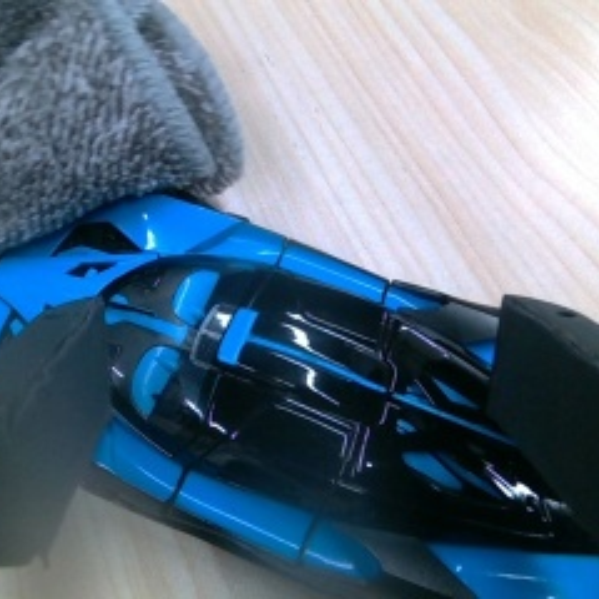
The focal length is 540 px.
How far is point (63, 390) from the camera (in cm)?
7.2
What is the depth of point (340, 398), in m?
0.09
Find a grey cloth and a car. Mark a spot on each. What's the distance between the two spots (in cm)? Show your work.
Grey cloth: at (86, 118), depth ≈ 11.6 cm
Car: at (300, 440), depth ≈ 8.7 cm
Offset in the image plane ≈ 7.5 cm
Depth offset = 11.6 - 8.7 = 2.9 cm
Total distance = √(offset in the image plane² + depth offset²) = √(7.5² + 2.9²) = 8.0 cm
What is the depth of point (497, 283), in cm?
15.1
